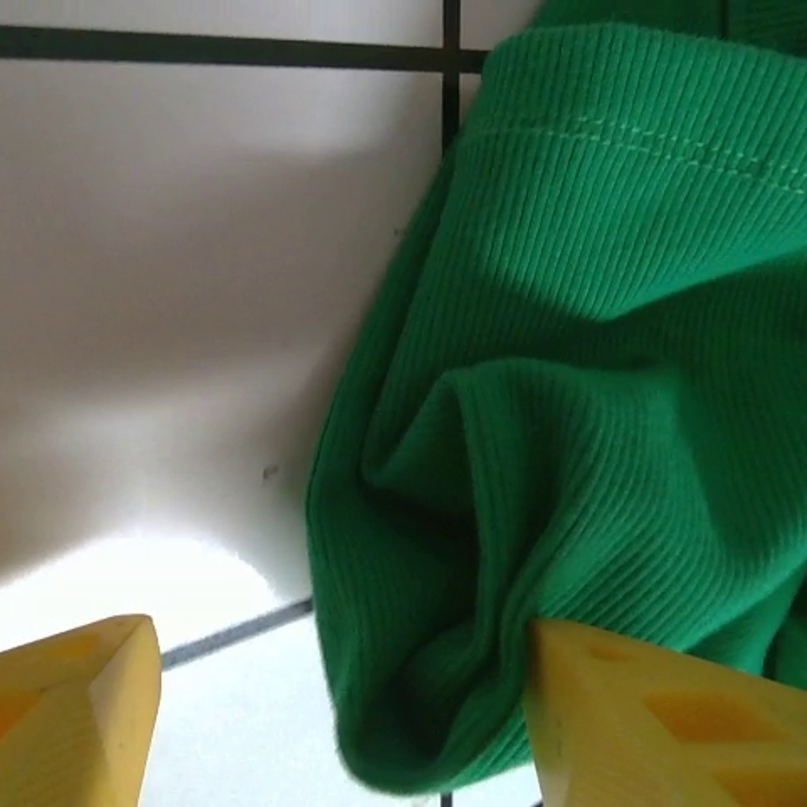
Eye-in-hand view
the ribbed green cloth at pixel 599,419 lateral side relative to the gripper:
Right.
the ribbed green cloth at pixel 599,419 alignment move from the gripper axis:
3.7 cm right, 2.9 cm up.
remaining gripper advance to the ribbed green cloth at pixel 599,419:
1.5 cm.
